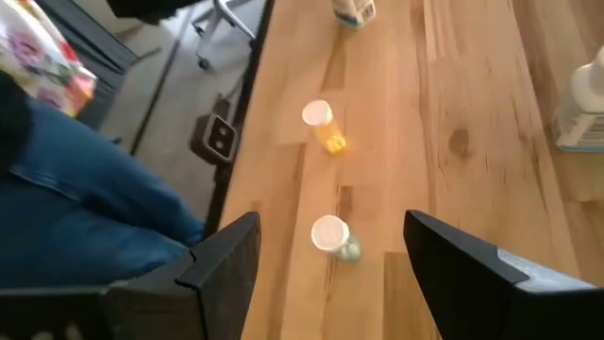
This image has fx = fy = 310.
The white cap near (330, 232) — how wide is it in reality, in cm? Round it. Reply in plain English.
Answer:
The estimated width of the white cap near (330, 232) is 3cm.
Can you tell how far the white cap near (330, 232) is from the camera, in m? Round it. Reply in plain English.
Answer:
The white cap near (330, 232) has a depth from the camera of 0.22m.
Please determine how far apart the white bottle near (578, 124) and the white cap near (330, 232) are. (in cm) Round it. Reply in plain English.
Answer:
The distance separating the white bottle near (578, 124) and the white cap near (330, 232) is roughly 19cm.
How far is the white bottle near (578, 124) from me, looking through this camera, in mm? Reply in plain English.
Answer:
The distance between the lens and the white bottle near (578, 124) is 213mm.
